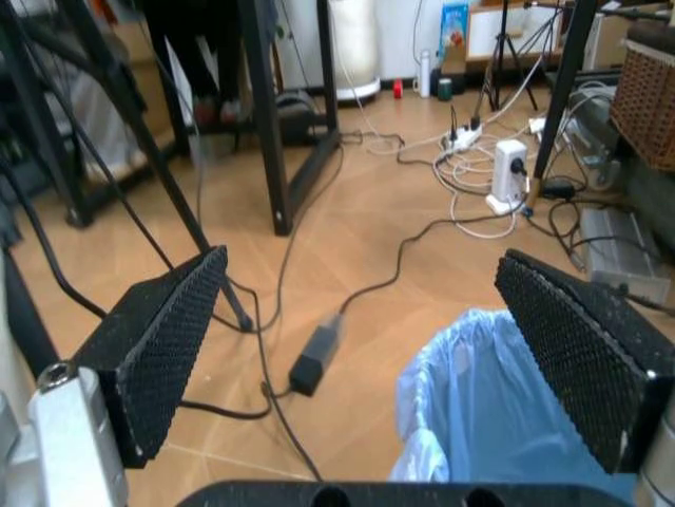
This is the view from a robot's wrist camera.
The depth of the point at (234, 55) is 180.3 centimetres.
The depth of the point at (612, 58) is 175.9 centimetres.
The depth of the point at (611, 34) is 172.7 centimetres.
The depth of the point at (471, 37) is 205.9 centimetres.
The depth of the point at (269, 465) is 58.3 centimetres.
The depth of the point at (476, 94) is 219.1 centimetres.
